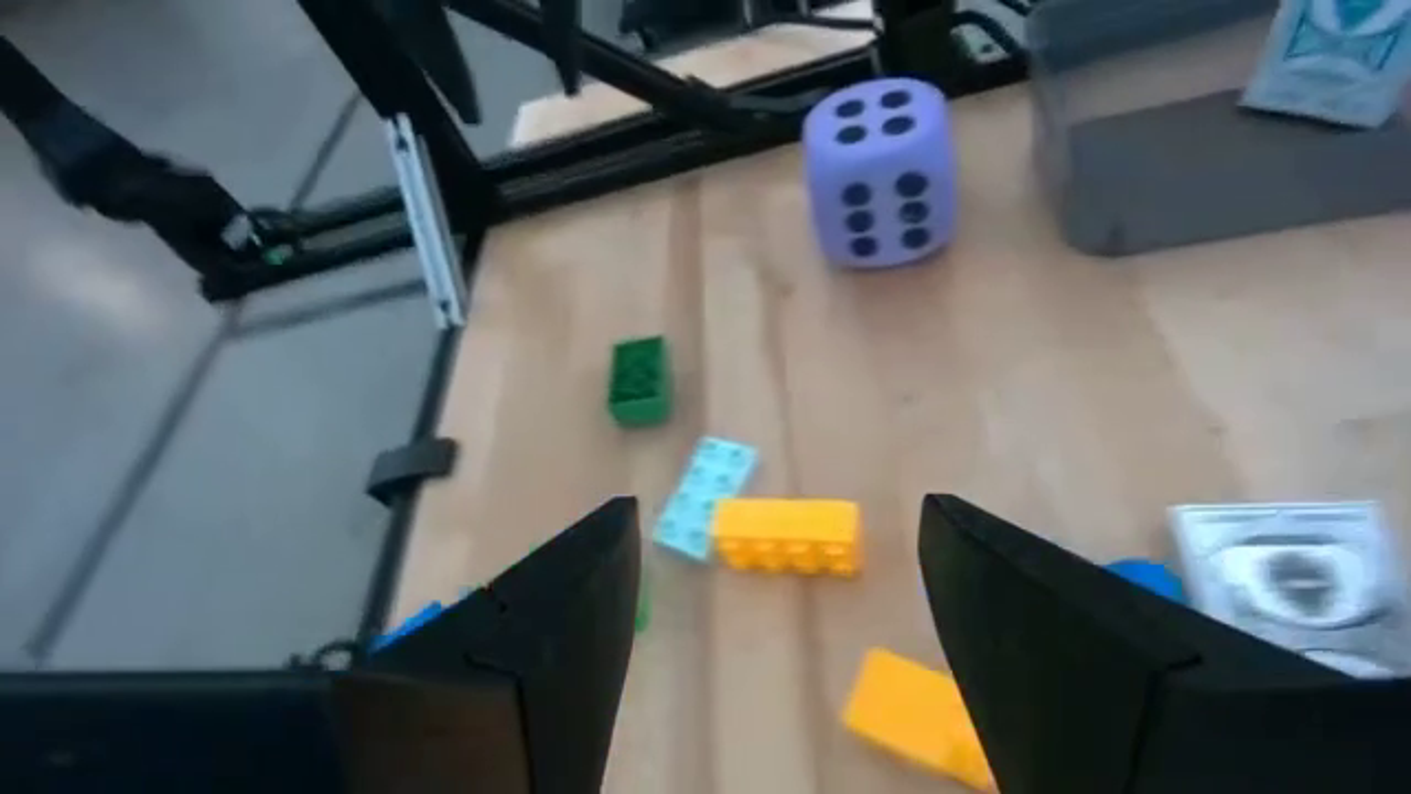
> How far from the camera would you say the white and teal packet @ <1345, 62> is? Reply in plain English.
The range from the camera to the white and teal packet @ <1345, 62> is 36.8 cm.
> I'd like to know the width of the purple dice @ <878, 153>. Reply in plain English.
To grasp the purple dice @ <878, 153>, the gripper must open about 7.7 cm.
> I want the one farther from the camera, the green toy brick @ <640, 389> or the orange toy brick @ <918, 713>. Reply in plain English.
As for the green toy brick @ <640, 389> and the orange toy brick @ <918, 713>, the farther away is the green toy brick.
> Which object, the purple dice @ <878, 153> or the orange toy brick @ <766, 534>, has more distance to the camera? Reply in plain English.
Of the purple dice @ <878, 153> and the orange toy brick @ <766, 534>, the more distant from the viewpoint is the purple dice.
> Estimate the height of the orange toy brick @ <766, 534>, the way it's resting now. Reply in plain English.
The orange toy brick @ <766, 534> rises 3.2 cm from the tabletop.
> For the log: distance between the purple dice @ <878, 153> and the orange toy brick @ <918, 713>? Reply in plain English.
From the purple dice @ <878, 153> to the orange toy brick @ <918, 713> it is 26.8 cm.
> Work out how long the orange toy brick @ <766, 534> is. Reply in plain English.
Taking its longest dimension, the orange toy brick @ <766, 534> measures about 6.4 cm.
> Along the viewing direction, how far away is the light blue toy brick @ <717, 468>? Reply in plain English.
From the lens, the light blue toy brick @ <717, 468> is about 36.8 cm away.
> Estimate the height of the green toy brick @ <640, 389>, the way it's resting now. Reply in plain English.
The green toy brick @ <640, 389> stands 2.2 cm high.
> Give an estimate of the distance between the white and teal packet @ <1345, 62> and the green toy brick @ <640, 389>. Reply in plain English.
The vector from the white and teal packet @ <1345, 62> to the green toy brick @ <640, 389> has a length of 40.9 cm.
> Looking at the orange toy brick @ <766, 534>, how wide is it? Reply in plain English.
The real width of the orange toy brick @ <766, 534> is roughly 3.3 cm.
